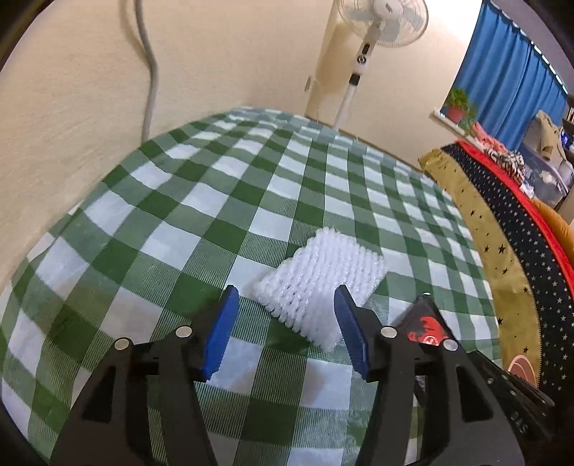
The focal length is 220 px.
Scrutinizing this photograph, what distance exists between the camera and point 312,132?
35.7cm

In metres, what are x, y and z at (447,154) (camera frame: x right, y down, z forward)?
(0.719, -0.356, 0.747)

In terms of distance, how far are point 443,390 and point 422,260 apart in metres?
0.18

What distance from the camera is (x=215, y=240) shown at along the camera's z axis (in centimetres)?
15.2

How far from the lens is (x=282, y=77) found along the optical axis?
54.4cm

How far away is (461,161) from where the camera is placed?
644 mm

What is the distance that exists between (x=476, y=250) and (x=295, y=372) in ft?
1.10

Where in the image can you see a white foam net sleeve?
(319, 276)

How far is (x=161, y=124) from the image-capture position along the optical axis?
21.2cm

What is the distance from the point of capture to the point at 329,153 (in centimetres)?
32.4

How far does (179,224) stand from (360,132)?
139.8 cm

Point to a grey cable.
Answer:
[151, 68]

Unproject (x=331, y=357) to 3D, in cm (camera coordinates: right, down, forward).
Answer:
(2.8, 7.6, 12.0)

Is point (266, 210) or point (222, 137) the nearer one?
point (266, 210)

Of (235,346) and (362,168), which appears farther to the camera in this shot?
(362,168)

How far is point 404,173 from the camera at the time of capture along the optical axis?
34.5 centimetres

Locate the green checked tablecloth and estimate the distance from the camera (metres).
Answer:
[201,222], 0.158 metres

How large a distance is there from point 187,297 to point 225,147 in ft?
0.62

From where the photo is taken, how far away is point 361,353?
7.1 centimetres

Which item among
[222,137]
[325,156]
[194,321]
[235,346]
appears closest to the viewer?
[194,321]

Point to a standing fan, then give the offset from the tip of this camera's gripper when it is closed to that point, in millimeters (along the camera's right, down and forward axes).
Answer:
[362,54], offset (374, -921, 639)
